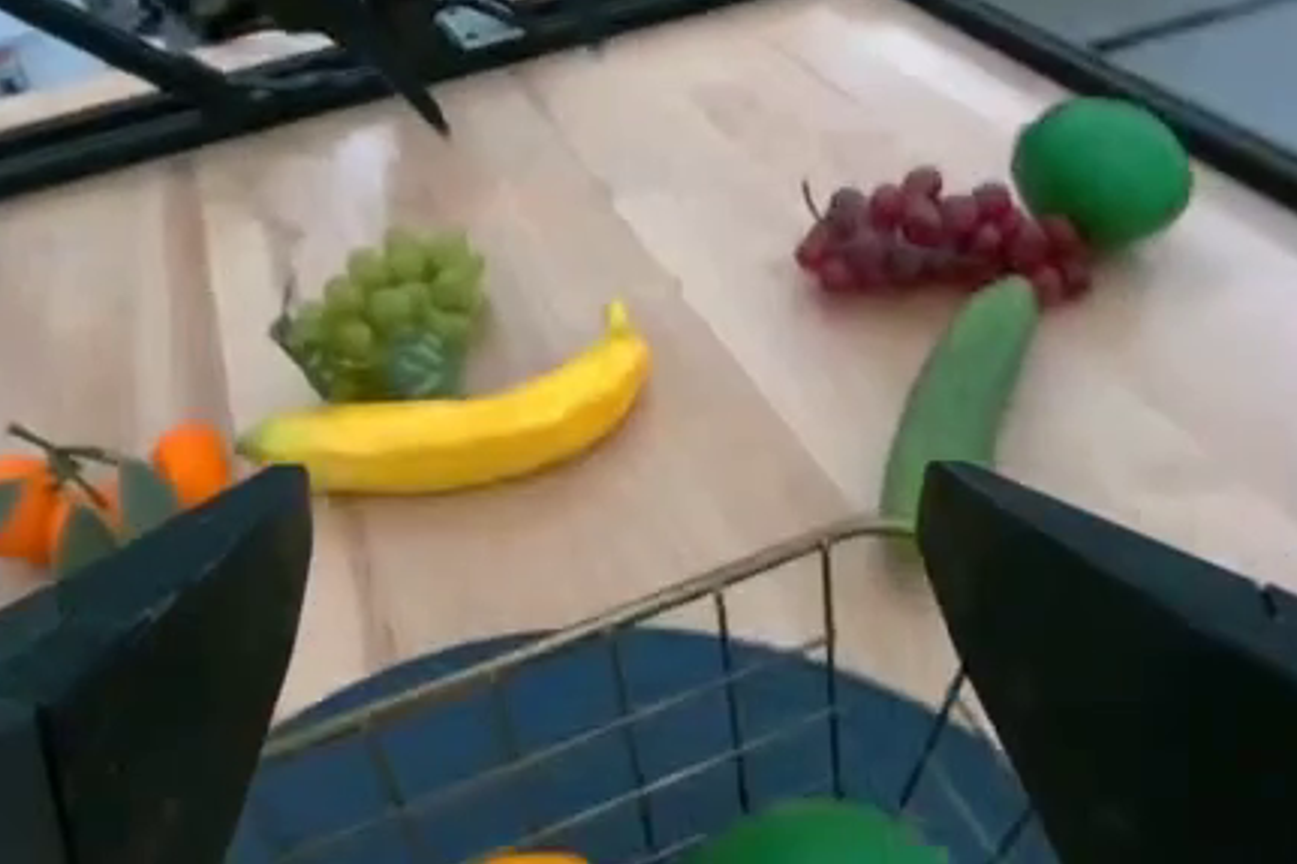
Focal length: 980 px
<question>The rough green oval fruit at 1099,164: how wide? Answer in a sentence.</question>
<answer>The span of the rough green oval fruit at 1099,164 from edge to edge is 7.7 cm.</answer>
